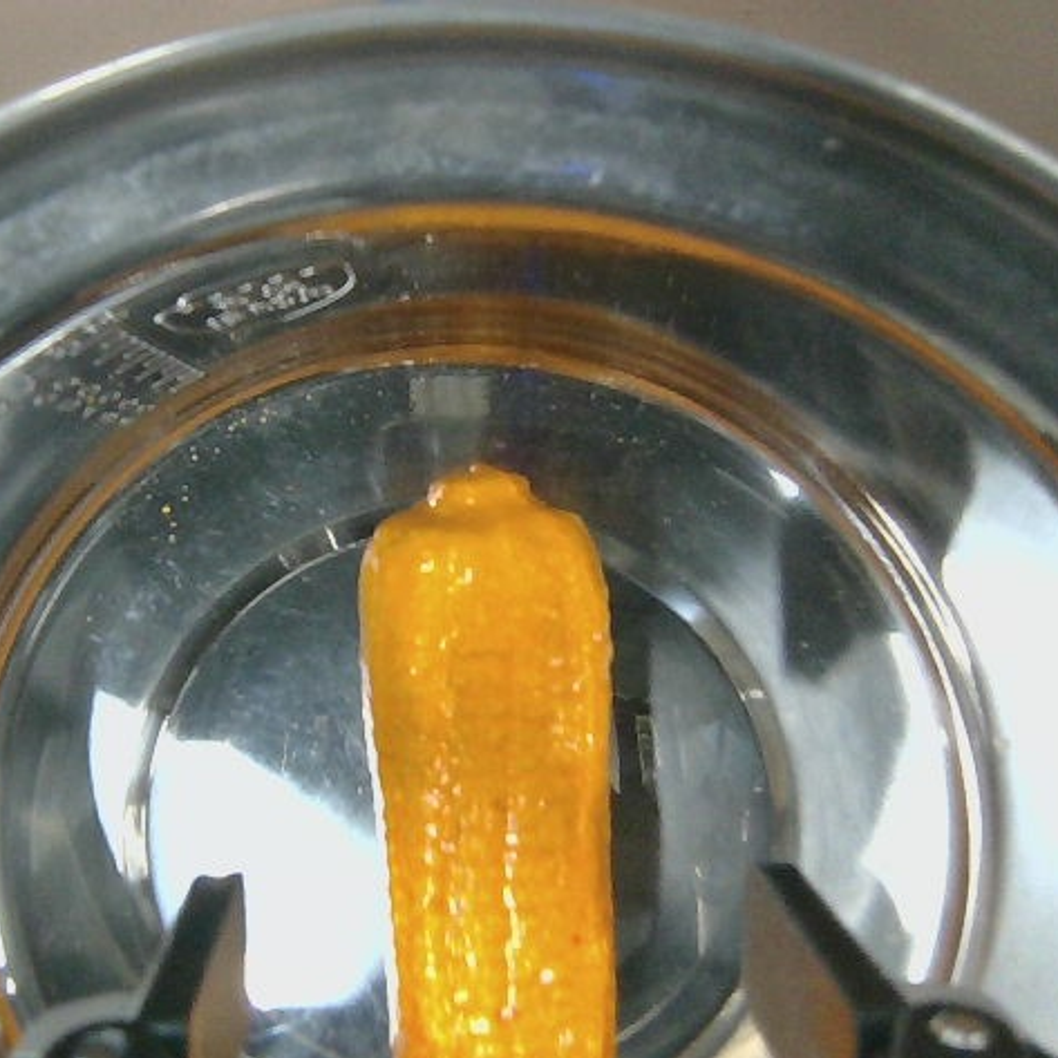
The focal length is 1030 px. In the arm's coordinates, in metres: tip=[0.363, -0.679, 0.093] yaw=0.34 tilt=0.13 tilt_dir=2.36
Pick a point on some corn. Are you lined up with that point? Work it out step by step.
Corn: at (488, 763)
Spot straight below the gripper: (491, 869)
Gap right in the picture ≈ -0.001 m
Gap up in the picture ≈ 0.019 m
Picture right, in the arm's axes = (cos(yaw), sin(yaw)) = (cos(0.34), sin(0.34)) = (0.943, 0.333)
Picture up, in the arm's axes = (-sin(yaw), cos(yaw)) = (-0.333, 0.943)
Move = gap right · picture right + gap up · picture up = -0.001 · (0.943, 0.333) + 0.019 · (-0.333, 0.943) = (-0.007, 0.018) m
Target = tip + move = (0.363, -0.679) + (-0.007, 0.018) = (0.356, -0.661) m
Length of the move = √((-0.007)² + 0.018²) = 0.019 m
Lined up (within 0.02 m)? 0.019 < 0.02, so yes
